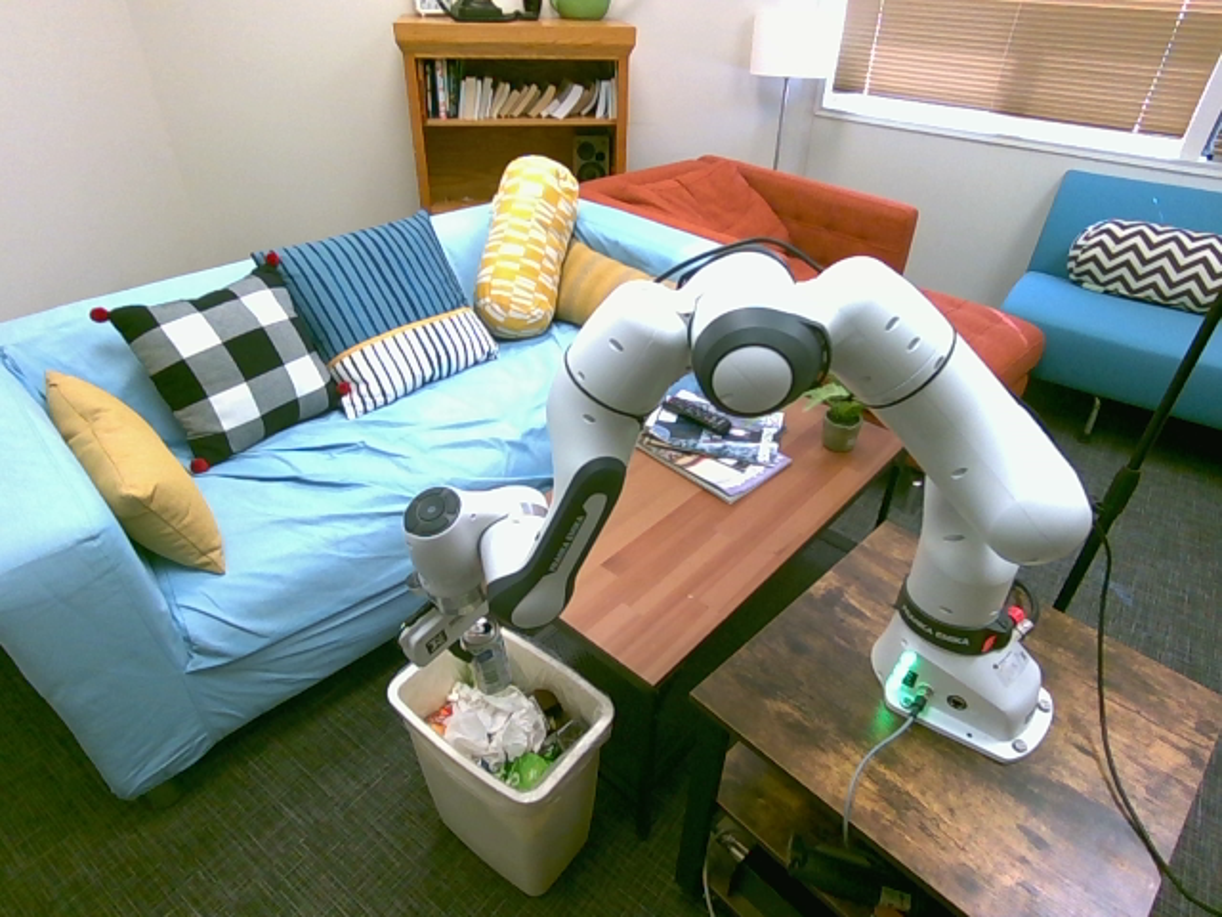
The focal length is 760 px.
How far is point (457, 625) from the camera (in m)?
1.018
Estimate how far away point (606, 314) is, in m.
0.752
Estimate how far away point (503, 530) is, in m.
0.892
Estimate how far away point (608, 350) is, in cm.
75.1
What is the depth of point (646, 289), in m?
0.735
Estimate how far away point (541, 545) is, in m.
0.835
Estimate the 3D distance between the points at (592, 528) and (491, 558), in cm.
13.8
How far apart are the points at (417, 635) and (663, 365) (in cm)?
48.1
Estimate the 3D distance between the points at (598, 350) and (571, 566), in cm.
24.8
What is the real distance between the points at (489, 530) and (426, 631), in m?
0.177
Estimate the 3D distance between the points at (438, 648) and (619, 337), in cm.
51.7
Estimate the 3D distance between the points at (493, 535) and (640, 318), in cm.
32.4
